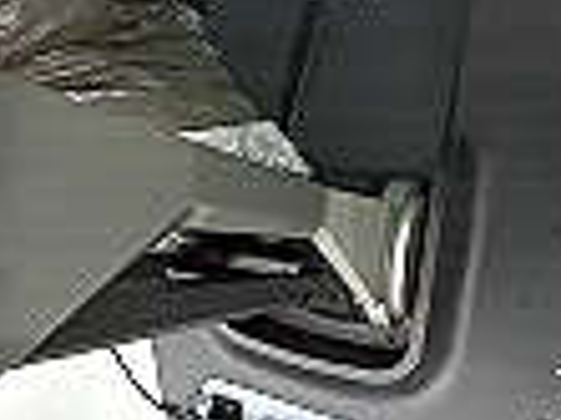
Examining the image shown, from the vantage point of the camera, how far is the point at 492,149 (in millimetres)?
370

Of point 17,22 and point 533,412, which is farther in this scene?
point 533,412

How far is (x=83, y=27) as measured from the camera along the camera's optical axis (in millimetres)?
244

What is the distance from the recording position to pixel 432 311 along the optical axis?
36.4 cm

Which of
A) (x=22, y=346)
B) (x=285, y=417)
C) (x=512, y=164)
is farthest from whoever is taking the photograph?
(x=285, y=417)

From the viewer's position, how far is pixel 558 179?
0.346 meters

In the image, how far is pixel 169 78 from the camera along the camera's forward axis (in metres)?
0.264

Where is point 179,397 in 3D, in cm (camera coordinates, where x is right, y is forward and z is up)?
(-11.7, 54.3, -21.9)

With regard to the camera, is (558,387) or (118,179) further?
(558,387)

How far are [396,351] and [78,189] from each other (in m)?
0.337

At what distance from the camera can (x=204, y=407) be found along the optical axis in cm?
50.8

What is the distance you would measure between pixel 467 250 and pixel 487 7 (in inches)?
8.58

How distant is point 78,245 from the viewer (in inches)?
5.15

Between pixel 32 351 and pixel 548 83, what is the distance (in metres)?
0.398

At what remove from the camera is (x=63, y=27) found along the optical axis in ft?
0.783

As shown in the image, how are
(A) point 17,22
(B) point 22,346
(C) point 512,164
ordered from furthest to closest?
(C) point 512,164, (A) point 17,22, (B) point 22,346

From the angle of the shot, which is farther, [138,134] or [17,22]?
[17,22]

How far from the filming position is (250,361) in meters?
0.485

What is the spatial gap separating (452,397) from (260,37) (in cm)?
43.4

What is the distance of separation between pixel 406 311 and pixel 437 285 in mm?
39

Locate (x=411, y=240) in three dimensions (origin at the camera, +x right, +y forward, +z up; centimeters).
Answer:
(9.8, 33.2, -2.3)

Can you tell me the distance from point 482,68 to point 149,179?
34.1cm

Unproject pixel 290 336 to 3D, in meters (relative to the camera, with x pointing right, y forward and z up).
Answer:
(0.011, 0.459, -0.128)
